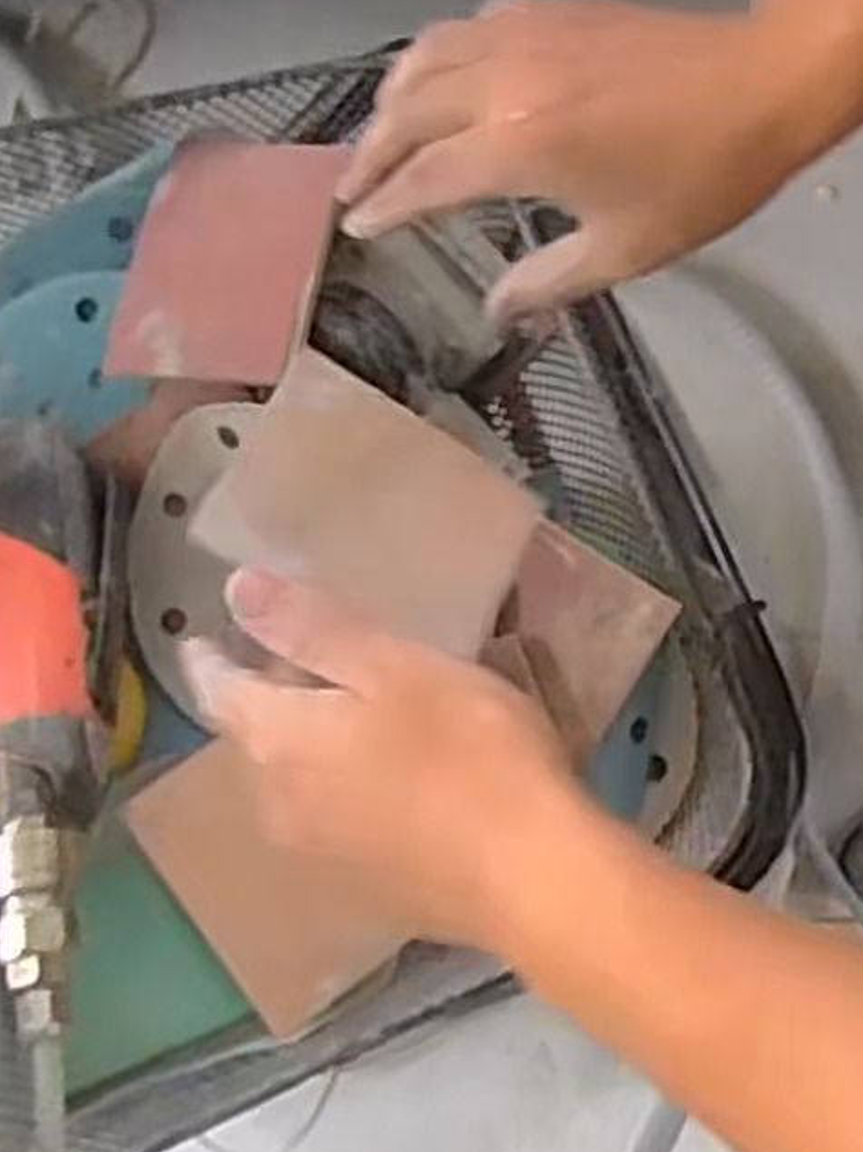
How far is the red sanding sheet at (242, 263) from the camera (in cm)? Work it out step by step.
Opposite edges: (256, 143), (193, 381)
Real size ≈ 9.3 cm
Apparent size = √((256 - 193)² + (381 - 143)²) = 246 px
Focal length ≈ 1390 px
Depth = focal length · real size / apparent size = 1390 · 9.3 / 246 = 52.5 cm
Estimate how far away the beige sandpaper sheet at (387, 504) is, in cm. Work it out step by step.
Opposite edges: (240, 439), (504, 597)
Real size ≈ 10.6 cm
Apparent size = √((504 - 240)² + (597 - 439)²) = 308 px
Depth = focal length · real size / apparent size = 1390 · 10.6 / 308 = 47.8 cm
